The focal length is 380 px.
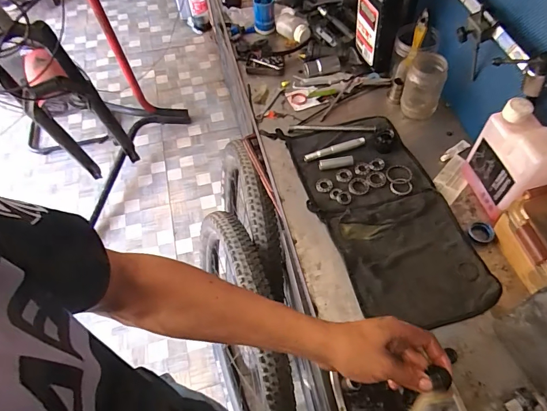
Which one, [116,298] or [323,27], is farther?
[323,27]

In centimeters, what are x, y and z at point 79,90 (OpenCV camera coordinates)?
(-48.6, -29.0, 97.9)

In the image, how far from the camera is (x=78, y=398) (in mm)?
259

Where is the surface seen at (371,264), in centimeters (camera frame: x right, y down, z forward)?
(16.1, 9.5, 60.4)

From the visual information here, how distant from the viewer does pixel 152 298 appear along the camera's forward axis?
411 millimetres

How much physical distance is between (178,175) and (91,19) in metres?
1.381

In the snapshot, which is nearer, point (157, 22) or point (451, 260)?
point (451, 260)

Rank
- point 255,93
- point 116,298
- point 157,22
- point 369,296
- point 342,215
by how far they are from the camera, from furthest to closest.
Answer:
point 157,22 > point 255,93 > point 342,215 > point 369,296 > point 116,298

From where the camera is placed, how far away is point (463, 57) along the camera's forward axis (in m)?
0.709

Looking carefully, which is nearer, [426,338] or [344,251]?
[426,338]

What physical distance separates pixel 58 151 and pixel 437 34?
5.734ft

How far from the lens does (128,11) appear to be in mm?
2501

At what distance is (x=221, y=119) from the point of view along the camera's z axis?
1.919 meters

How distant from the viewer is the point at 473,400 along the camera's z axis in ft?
1.631

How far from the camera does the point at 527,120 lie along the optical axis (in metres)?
0.534

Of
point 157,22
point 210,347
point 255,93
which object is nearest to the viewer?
point 255,93

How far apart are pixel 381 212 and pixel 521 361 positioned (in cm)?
29.7

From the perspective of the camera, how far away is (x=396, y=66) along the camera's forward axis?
2.629 feet

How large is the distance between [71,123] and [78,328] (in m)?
1.914

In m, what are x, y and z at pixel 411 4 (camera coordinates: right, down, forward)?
(0.301, -0.435, 0.790)

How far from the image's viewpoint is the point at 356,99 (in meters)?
0.808

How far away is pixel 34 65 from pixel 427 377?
3.737 ft

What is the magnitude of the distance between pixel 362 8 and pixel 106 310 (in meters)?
0.737
